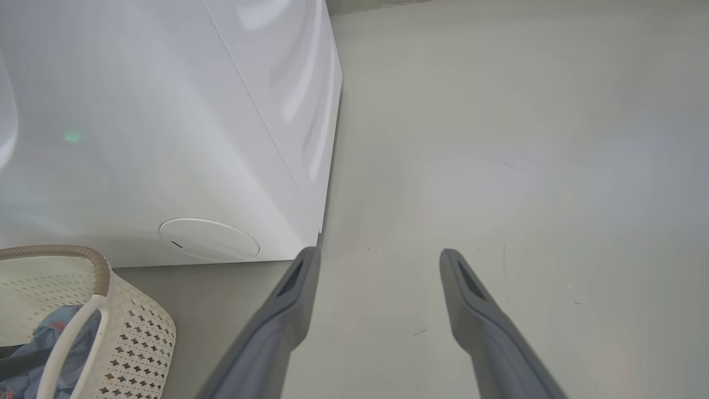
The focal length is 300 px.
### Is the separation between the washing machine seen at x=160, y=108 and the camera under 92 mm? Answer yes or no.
No.

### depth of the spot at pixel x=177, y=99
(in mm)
Around 185 mm.

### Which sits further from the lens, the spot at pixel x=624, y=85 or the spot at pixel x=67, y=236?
The spot at pixel x=624, y=85.

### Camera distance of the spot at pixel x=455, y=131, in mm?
Around 486 mm.

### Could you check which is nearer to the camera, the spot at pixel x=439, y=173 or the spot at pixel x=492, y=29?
The spot at pixel x=439, y=173.

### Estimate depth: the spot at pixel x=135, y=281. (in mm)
Around 426 mm.

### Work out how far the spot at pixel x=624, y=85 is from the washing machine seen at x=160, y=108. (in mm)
Around 651 mm.

